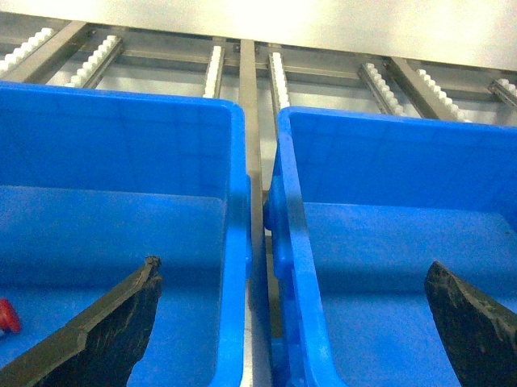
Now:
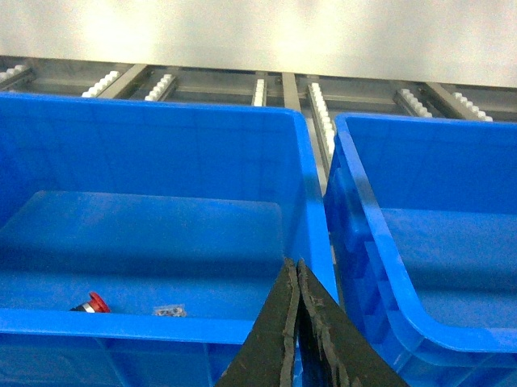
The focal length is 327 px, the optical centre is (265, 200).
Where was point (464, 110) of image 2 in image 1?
[425, 89]
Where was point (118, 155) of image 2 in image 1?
[33, 146]
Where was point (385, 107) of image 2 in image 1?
[349, 82]
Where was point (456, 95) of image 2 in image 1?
[420, 72]
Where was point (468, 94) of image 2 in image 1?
[431, 72]
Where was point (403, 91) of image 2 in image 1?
[367, 66]
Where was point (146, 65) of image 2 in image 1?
[86, 23]
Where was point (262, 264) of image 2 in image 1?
[198, 269]
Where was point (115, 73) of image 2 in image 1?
[49, 31]
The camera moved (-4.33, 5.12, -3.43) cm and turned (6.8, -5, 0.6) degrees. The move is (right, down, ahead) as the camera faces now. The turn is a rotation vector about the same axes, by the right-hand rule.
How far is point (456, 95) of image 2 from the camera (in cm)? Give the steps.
In image 1: (420, 72)
Lens distortion: small
With the camera's turn undone = (420, 72) rotated by (-6.8, 5, -0.6) degrees = (448, 109)
Disparity in y = 109 − 95 = 14 px
Pixels from centre = 109 − 200 = -91 px
Depth = (focal length × move down − pixels from centre × move ahead) ÷ disparity = (327 × 5.12 − (-91) × (-3.43)) ÷ 14 = (1674.24 − 312.13) ÷ 14 = 1362.11 ÷ 14 = 97.3 cm
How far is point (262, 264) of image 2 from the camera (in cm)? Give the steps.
In image 1: (198, 269)
Lens distortion: small
With the camera's turn undone = (198, 269) rotated by (-6.8, 5, -0.6) degrees = (227, 310)
Disparity in y = 310 − 264 = 46 px
Pixels from centre = 310 − 200 = 110 px
Depth = (focal length × move down − pixels from centre × move ahead) ÷ disparity = (327 × 5.12 − 110 × (-3.43)) ÷ 46 = (1674.24 − (-377.3)) ÷ 46 = 2051.54 ÷ 46 = 44.6 cm
